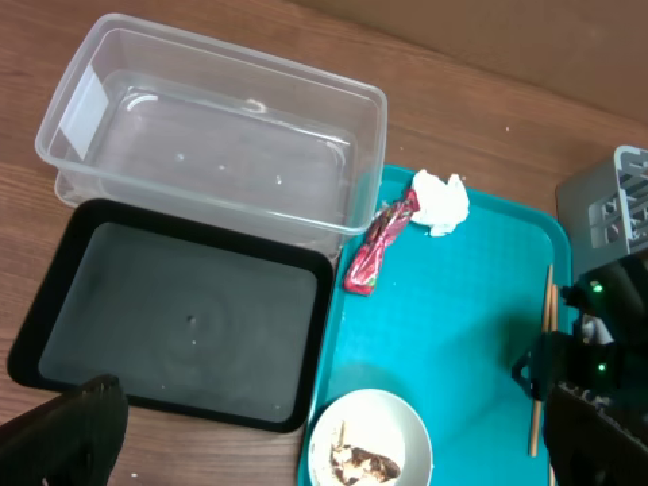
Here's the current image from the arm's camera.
required lateral move for the red wrapper: Right
lateral correction for the black tray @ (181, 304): Left
TCP approach distance the red wrapper: 40.1 centimeters
